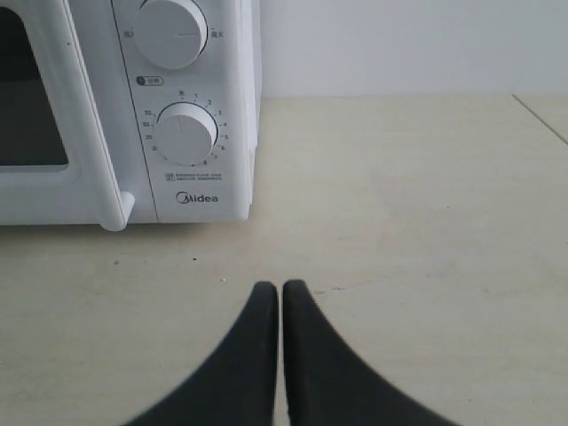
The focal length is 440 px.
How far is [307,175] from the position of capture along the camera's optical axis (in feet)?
1.615

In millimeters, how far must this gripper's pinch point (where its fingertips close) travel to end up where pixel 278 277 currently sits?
246

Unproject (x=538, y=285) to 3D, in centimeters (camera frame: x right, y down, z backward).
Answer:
(20.6, 7.4, -35.6)

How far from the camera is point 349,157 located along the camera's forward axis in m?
0.526

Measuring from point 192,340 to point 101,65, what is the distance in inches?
8.00

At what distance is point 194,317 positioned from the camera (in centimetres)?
32.9

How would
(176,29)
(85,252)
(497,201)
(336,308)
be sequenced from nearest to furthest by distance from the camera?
(176,29)
(336,308)
(85,252)
(497,201)

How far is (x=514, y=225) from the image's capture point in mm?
418

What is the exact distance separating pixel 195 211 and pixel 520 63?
1.770 ft

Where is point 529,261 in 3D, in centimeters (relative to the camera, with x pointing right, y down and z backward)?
(21.2, 5.8, -37.8)

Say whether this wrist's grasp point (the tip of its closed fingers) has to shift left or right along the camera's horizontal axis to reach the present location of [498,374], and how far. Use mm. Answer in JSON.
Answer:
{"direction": "right", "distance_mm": 143}

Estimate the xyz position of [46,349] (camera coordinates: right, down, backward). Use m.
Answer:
(-0.164, 0.108, -0.307)

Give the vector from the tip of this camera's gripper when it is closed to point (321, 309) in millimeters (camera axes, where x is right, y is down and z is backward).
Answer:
(31, 56, -215)

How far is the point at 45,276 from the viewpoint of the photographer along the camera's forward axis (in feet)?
1.196

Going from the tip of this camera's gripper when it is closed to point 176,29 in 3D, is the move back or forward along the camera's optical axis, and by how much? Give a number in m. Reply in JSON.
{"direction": "forward", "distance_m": 0.159}

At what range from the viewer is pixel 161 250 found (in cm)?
38.9

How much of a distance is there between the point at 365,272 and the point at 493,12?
0.447 metres

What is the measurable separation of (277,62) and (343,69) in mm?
97

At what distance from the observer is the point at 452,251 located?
0.389 metres

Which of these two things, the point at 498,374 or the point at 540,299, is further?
the point at 540,299

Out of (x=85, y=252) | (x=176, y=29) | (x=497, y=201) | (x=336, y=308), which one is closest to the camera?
(x=176, y=29)

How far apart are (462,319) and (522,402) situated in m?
0.067

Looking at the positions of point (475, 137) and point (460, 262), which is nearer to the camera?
point (460, 262)

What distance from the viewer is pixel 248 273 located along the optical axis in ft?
1.200

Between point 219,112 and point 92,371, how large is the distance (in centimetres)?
19.8

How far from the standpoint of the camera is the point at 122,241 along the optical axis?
0.399 metres

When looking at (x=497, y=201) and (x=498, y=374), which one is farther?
(x=497, y=201)
